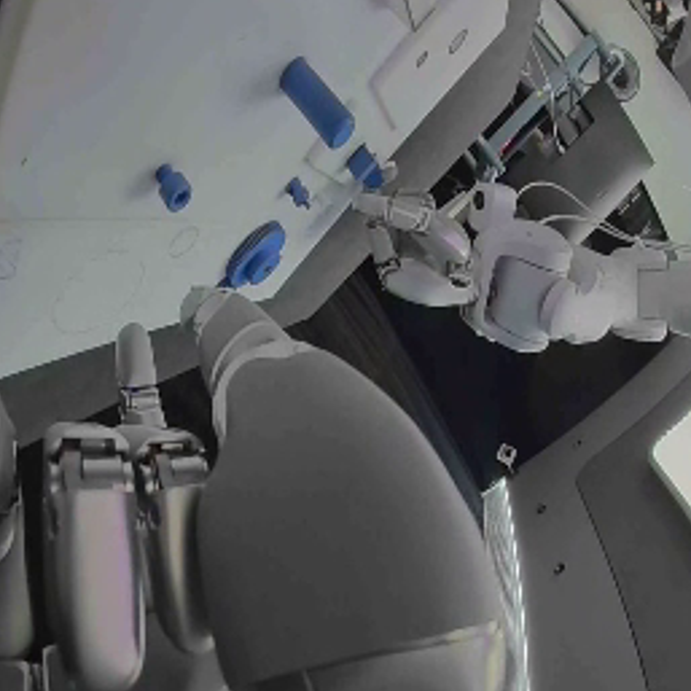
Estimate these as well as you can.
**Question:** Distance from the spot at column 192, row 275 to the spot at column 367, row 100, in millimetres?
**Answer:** ~167 mm

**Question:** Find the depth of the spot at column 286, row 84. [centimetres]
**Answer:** ~15.1 cm

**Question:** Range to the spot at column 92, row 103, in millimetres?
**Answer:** ~82 mm

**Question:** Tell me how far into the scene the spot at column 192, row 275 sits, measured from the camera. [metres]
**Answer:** ~0.247 m

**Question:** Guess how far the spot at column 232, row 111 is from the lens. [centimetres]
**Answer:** ~14.2 cm

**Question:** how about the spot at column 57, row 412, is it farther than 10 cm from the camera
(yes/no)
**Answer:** yes

